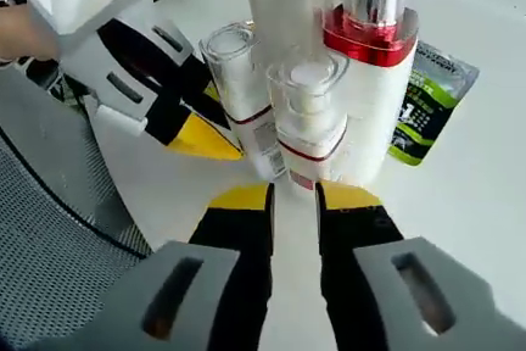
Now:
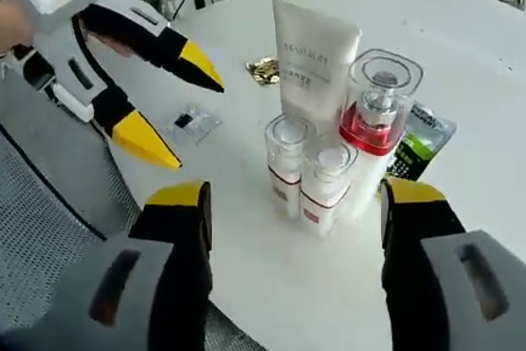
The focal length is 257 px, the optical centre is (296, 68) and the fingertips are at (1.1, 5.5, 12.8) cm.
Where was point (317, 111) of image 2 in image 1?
[293, 18]
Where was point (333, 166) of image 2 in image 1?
[313, 82]
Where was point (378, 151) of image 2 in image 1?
[382, 58]
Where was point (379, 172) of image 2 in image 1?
[390, 100]
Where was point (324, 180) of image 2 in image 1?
[307, 112]
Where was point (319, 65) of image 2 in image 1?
out of view
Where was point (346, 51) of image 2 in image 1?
out of view
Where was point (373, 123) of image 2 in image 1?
[370, 17]
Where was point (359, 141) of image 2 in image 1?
[354, 48]
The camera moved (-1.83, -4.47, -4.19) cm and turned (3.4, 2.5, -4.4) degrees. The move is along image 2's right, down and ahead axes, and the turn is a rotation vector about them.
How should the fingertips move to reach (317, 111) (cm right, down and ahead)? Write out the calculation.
Same point in image 1: (293, 18)
Lens distortion: small
Corrected for the turn = (293, 18) rotated by (-3.4, -2.5, 4.4) degrees = (285, 33)
Disparity in y = 33 − 111 = -78 px
Pixels from centre = 33 − 68 = -35 px
Depth = (focal length × move down − pixels from centre × move ahead) / disparity = (257 × (-4.47) − (-35) × (-4.19)) / (-78) = (-1148.79 − 146.65) / (-78) = -1295.44 / (-78) = 16.6 cm
Right of the camera = (x − centre x) × depth / focal length = (317 − 296) × 16.6 / 257 = 1.4 cm
Down from the camera = (y − centre y) × depth / focal length = (111 − 68) × 16.6 / 257 = 2.8 cm
Offset = (right, down, depth) − fingertips = (1.4, 2.8, 16.6) − (1.1, 5.5, 12.8) = (0.3, -2.7, 3.8) cm
Between the fingers? no
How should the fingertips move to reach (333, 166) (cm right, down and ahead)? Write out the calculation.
Same point in image 1: (313, 82)
Lens distortion: too large to triangulate
Depth ≈ 13.7 cm
Right of the camera ≈ 2.0 cm
Down from the camera ≈ 5.6 cm
Offset = (right, down, depth) − fingertips = (2.0, 5.6, 13.7) − (1.1, 5.5, 12.8) = (0.9, 0.1, 0.9) cm
Between the fingers? maybe
